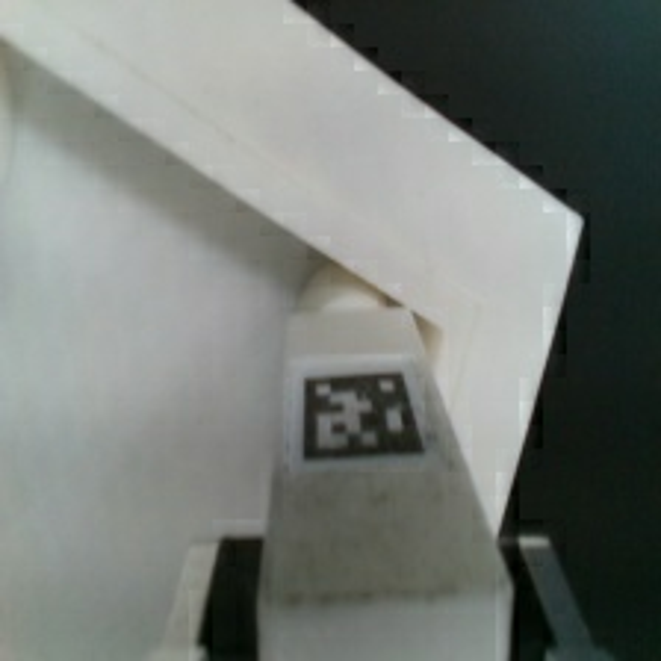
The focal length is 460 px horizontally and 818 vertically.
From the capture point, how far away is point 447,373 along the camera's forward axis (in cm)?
12.2

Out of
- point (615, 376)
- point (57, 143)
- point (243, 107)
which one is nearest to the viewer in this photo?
point (243, 107)

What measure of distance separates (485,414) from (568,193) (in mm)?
53

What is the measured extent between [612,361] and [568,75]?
56 mm

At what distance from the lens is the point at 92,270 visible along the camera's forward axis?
0.139 meters

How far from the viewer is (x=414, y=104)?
0.360ft

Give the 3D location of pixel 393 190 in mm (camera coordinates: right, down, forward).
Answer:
(14, -18, 113)

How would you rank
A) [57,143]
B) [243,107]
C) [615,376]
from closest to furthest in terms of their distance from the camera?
[243,107] → [57,143] → [615,376]

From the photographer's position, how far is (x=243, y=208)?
13.9 centimetres

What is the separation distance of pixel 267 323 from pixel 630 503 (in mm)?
132

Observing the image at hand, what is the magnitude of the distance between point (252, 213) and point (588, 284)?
108mm

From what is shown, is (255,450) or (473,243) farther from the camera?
(255,450)

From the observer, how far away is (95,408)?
14.6 centimetres

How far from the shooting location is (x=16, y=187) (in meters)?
0.133

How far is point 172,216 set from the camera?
13.8cm

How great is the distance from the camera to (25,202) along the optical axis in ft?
0.440

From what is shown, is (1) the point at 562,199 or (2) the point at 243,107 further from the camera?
(1) the point at 562,199

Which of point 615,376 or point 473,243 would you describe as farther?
point 615,376

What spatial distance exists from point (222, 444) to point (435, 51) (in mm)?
94

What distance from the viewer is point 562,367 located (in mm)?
155

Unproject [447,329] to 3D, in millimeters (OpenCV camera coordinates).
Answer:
(29, 1, 120)

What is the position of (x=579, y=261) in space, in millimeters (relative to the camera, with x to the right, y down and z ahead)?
(78, -12, 149)

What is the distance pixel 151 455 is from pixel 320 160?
0.081 meters
